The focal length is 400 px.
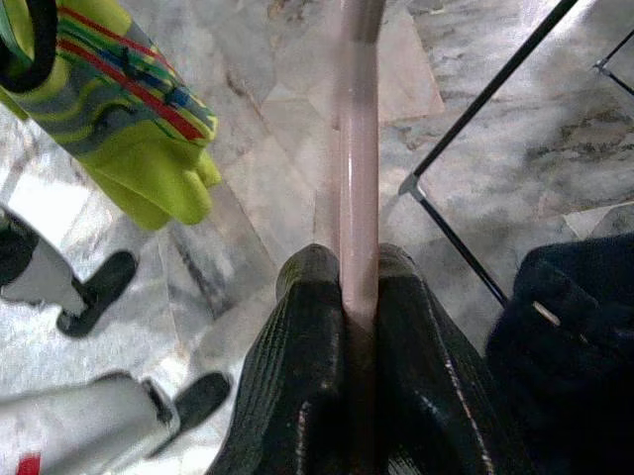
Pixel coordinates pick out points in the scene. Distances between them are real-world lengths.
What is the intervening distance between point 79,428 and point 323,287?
12.74 inches

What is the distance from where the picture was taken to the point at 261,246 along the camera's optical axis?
0.777m

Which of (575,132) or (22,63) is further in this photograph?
(575,132)

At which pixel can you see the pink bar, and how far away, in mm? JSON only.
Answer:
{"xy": [357, 149], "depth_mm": 70}

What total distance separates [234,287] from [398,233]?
1.088ft

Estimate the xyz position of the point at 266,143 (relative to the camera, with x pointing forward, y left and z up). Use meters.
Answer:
(0.853, 0.102, 0.190)

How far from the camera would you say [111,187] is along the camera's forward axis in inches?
14.54

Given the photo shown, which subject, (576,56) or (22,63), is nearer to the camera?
(22,63)

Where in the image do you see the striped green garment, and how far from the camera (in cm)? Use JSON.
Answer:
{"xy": [128, 110], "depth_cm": 32.5}

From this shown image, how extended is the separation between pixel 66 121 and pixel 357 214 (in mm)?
307

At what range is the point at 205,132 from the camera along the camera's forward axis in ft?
1.240

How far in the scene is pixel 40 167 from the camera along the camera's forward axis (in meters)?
0.833

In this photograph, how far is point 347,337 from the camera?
0.067 m

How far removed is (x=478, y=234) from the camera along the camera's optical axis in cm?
78.7

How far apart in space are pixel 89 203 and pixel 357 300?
2.863 ft

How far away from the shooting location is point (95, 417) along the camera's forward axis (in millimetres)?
322

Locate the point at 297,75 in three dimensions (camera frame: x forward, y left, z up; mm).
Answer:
(912, 40, 359)

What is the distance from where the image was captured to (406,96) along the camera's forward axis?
0.896 m

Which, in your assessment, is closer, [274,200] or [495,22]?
[274,200]
